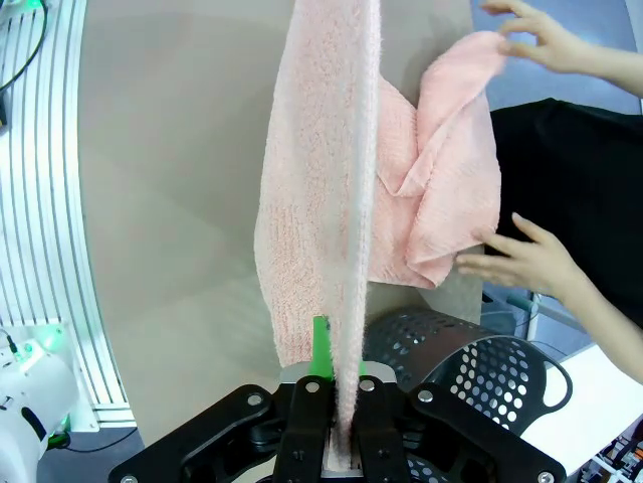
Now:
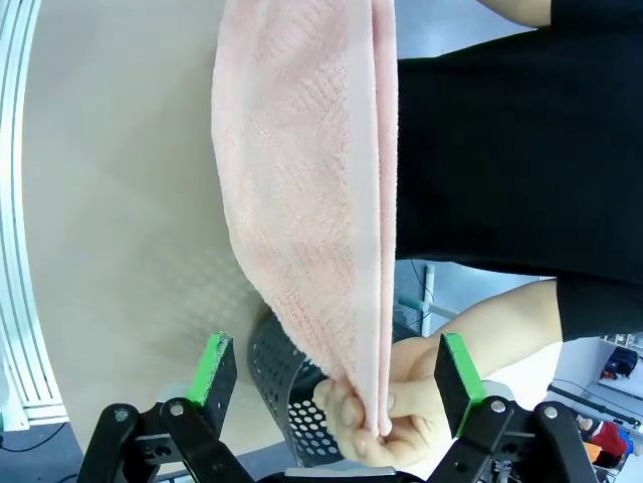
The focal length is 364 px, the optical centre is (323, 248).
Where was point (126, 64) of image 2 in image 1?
[195, 43]
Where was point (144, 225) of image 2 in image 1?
[225, 224]
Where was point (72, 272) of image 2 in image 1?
[142, 276]
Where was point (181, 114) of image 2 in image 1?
[264, 95]
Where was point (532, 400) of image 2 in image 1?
[634, 416]
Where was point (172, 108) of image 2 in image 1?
[253, 88]
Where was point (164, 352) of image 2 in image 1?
[248, 366]
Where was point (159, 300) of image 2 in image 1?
[243, 309]
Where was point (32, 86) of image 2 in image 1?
[88, 73]
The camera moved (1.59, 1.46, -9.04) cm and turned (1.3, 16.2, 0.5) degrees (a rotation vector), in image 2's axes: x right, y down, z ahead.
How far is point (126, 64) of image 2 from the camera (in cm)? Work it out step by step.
Match in image 1: (195, 43)
Lens distortion: too large to triangulate
Depth by eye ≈ 43.8 cm
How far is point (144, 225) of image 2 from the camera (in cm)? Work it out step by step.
Match in image 1: (225, 224)
Lens distortion: too large to triangulate
Depth by eye ≈ 49.7 cm
